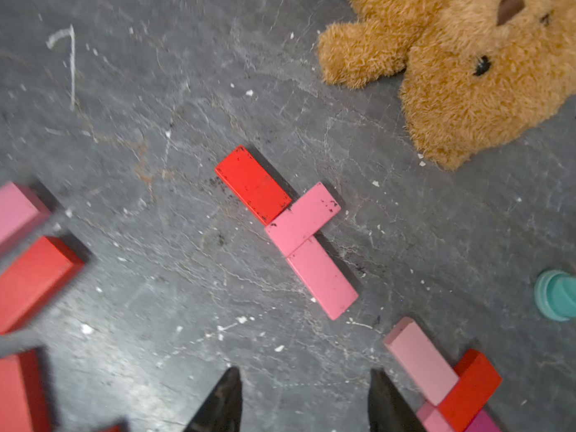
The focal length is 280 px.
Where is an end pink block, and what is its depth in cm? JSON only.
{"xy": [324, 279], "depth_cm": 22.6}
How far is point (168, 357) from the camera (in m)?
0.212
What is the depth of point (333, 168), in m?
0.254
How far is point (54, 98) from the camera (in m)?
0.224
